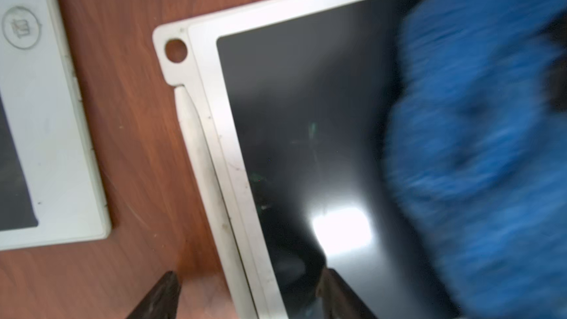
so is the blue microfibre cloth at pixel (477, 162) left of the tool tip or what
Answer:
no
